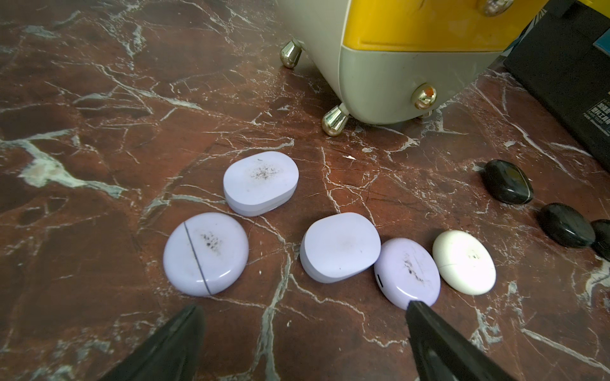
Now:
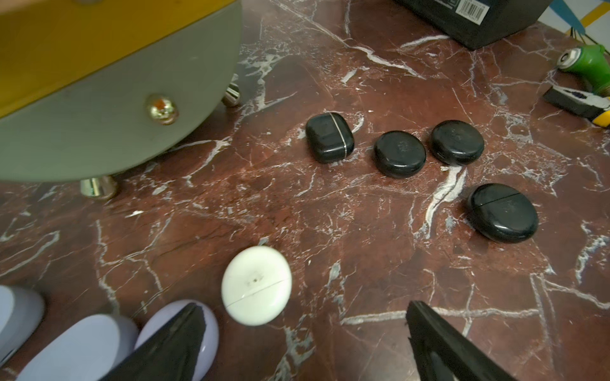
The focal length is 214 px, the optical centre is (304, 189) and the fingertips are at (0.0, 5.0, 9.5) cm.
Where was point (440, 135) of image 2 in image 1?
[604, 229]
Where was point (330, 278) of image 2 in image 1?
[509, 290]
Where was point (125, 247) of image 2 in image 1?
[344, 178]
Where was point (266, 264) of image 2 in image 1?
[479, 249]
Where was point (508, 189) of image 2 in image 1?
out of view
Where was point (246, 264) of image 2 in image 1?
[464, 241]
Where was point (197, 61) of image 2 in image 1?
[454, 77]
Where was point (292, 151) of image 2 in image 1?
[469, 177]
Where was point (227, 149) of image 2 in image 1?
[417, 147]
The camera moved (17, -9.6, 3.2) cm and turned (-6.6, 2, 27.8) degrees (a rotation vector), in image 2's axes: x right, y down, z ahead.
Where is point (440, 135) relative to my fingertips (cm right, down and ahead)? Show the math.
Same point in image 1: (604, 229)
Lens distortion: small
Without the rotation = (604, 229) rotated by (6.6, -2, -27.8) degrees = (568, 65)
Parallax in x = 568 − 440 = 128 px
Pixels from centre = 568 − 304 = 264 px
Depth = (focal length × move right − pixels from centre × move ahead) ÷ parallax = (214 × 17 − 264 × 3.2) ÷ 128 = (3638 − 844.8) ÷ 128 = 2793.2 ÷ 128 = 21.8 cm
Right of the camera ≈ 13.8 cm
Down from the camera ≈ -5.2 cm
From the fingertips = (right, down, depth) − fingertips = (13.8, -5.2, 21.8) − (0.0, 5.0, 9.5) = (13.8, -10.2, 12.3) cm
Between the fingers? no
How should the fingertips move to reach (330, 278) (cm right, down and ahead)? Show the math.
Same point in image 1: (509, 290)
Lens distortion: small
Without the rotation = (509, 290) rotated by (6.6, -2, -27.8) degrees = (508, 162)
Parallax in x = 508 − 330 = 178 px
Pixels from centre = 508 − 304 = 204 px
Depth = (focal length × move right − pixels from centre × move ahead) ÷ parallax = (214 × 17 − 204 × 3.2) ÷ 178 = (3638 − 652.8) ÷ 178 = 2985.2 ÷ 178 = 16.8 cm
Right of the camera ≈ 2.0 cm
Down from the camera ≈ 6.5 cm
From the fingertips = (right, down, depth) − fingertips = (2.0, 6.5, 16.8) − (0.0, 5.0, 9.5) = (2.0, 1.5, 7.3) cm
Between the fingers? no
